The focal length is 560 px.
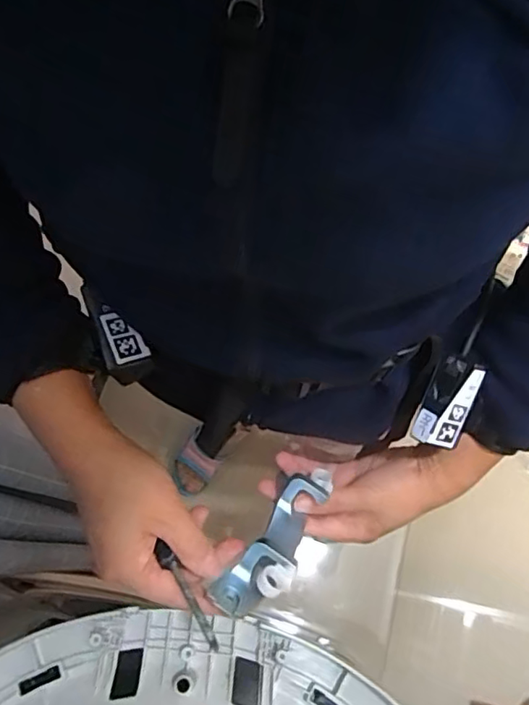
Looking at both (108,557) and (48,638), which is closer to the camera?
(108,557)

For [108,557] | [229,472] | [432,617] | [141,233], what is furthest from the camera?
[432,617]

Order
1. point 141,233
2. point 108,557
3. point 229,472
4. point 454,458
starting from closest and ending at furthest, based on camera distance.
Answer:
point 108,557 → point 141,233 → point 454,458 → point 229,472

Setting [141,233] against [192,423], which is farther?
[192,423]

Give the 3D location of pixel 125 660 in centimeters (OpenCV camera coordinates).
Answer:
(-9.6, 21.1, 39.3)

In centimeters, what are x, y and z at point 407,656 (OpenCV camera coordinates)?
(59.9, 127.1, 238.7)

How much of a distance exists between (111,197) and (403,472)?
305mm

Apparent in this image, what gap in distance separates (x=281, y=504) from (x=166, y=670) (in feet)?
0.461

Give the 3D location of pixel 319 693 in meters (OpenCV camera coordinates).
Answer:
(0.037, 0.230, 0.387)

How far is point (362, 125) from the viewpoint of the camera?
184 mm

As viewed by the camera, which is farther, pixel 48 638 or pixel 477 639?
pixel 477 639

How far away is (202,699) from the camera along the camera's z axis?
382mm

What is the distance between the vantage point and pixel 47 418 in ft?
1.092

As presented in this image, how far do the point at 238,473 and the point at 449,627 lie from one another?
145.2 centimetres

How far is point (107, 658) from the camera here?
393 mm

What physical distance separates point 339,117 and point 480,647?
2149 millimetres

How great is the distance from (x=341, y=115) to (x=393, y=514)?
0.354 m

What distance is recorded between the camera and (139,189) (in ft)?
1.250

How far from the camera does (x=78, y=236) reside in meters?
0.380

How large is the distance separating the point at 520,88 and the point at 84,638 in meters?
0.413

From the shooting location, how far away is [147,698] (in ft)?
1.250

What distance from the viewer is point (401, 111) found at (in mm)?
182

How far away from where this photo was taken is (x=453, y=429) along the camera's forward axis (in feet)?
1.329
